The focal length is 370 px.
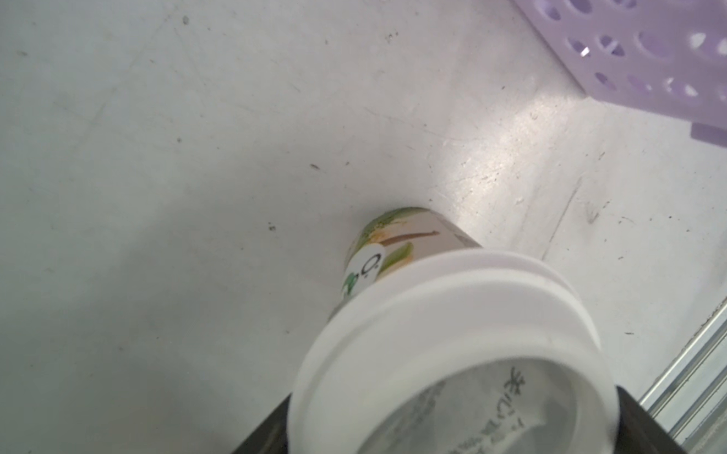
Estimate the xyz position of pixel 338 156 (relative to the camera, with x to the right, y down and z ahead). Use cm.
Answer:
(-0.7, -2.2, 12.5)

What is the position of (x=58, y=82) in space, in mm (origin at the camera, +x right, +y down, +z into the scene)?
(-76, -36, 113)

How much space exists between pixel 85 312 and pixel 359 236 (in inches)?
3.33

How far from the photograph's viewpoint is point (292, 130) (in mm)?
121

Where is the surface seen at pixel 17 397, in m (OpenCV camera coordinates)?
(-0.104, 0.048, 0.147)

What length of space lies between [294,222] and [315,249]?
1.2cm

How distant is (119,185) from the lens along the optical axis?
0.404ft

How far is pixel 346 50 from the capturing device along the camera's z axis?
113 millimetres

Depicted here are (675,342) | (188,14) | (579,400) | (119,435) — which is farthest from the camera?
(675,342)

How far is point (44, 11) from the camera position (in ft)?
0.349

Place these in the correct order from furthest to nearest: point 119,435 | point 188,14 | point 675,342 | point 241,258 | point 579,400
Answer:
point 675,342 > point 119,435 > point 241,258 > point 188,14 > point 579,400

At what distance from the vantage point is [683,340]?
18.1 centimetres

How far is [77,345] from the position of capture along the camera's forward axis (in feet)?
0.466

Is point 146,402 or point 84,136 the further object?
point 146,402

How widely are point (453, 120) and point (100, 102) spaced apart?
0.100 m

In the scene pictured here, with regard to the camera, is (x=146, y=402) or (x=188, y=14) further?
(x=146, y=402)

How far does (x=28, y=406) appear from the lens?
0.488 feet

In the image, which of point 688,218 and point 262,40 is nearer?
point 262,40

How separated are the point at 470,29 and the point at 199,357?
0.140 m

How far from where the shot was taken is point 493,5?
10.9cm

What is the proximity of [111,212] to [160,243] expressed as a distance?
15mm

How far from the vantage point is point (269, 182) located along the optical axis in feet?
0.414

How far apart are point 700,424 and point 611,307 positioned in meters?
0.134
